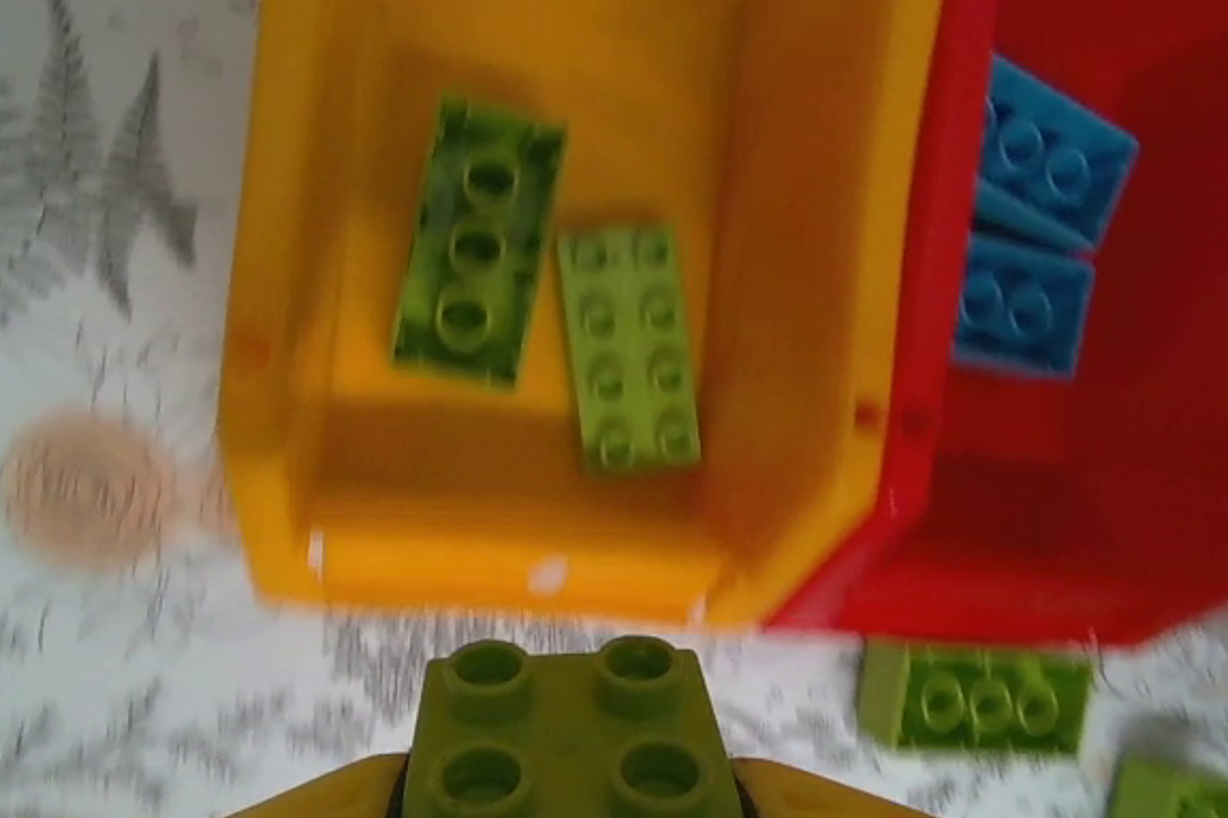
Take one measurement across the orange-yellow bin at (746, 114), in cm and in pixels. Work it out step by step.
Actual size: about 11.9 cm
Edges: (236, 271), (895, 309)
Size in the image = sqrt((895 - 236)^2 + (309 - 271)^2) = 660 px
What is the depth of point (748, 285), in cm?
20.4
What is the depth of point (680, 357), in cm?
21.7
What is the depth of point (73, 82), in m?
0.195
